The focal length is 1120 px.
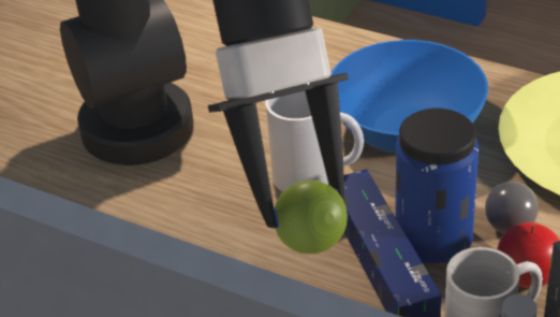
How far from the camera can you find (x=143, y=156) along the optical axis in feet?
4.302

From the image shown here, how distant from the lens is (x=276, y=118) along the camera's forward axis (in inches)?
47.41

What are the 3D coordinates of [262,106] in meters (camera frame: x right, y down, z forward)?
(-0.022, -0.064, 1.394)

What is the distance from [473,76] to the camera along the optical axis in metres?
1.328

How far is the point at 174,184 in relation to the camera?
1.292 metres

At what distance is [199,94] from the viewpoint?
142.3 centimetres

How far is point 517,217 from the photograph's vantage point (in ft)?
3.792

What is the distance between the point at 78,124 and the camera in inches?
52.67

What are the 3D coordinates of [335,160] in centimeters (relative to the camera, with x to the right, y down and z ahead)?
(4.5, 0.2, 91.5)

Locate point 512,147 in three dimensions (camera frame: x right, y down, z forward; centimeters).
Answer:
(26.5, -1.2, 127.4)

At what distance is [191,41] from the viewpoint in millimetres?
1516

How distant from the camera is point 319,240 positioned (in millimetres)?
883
